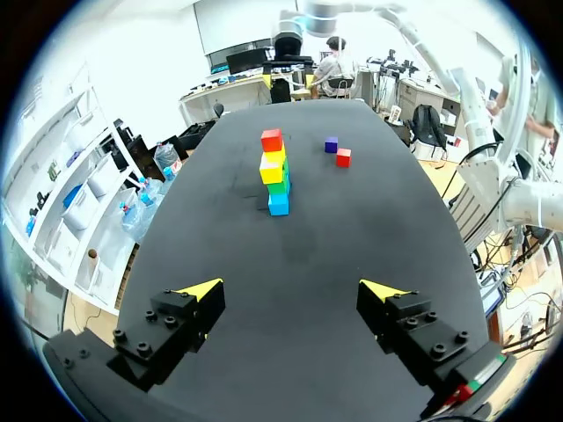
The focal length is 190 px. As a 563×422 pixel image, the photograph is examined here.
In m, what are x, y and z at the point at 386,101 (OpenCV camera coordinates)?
(1.380, -1.620, 2.017)

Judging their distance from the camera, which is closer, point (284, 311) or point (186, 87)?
point (284, 311)

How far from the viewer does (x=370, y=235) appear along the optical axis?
28.2 cm

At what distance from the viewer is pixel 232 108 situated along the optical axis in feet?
9.457

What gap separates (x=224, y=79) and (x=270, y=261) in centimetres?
293.7

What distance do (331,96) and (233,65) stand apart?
65.24 inches

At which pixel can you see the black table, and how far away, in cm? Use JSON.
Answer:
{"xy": [299, 255], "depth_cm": 27.7}

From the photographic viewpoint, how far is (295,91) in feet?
6.826

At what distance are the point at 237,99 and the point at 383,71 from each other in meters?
2.449

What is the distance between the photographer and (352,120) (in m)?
0.567

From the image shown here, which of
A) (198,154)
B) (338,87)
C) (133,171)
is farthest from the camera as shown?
(338,87)

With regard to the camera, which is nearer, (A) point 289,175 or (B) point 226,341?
(B) point 226,341

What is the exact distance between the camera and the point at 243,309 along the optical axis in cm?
23.2

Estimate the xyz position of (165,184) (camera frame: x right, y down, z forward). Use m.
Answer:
(-0.962, -0.239, 1.191)

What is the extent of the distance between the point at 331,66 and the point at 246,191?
202.1 cm

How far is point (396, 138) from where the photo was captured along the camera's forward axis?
0.471 m

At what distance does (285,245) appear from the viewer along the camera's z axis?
0.291 m

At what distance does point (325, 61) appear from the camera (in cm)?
151.5
